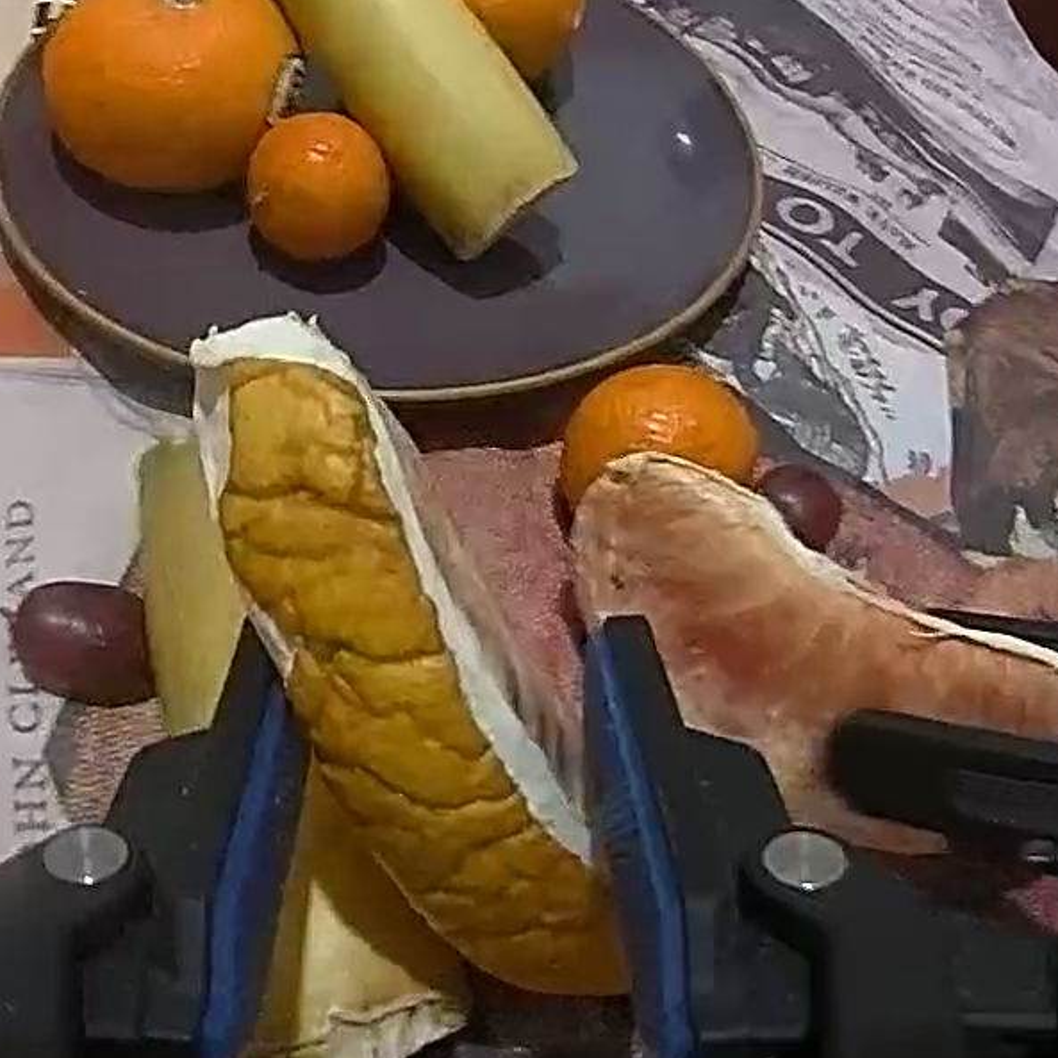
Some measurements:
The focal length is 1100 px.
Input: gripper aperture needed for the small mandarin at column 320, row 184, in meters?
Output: 0.033
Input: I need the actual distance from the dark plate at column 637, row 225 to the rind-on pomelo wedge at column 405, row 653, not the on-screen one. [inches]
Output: 7.4
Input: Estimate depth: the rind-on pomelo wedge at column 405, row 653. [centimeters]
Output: 10.0
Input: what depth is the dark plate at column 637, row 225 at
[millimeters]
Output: 270
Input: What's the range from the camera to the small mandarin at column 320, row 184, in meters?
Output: 0.234
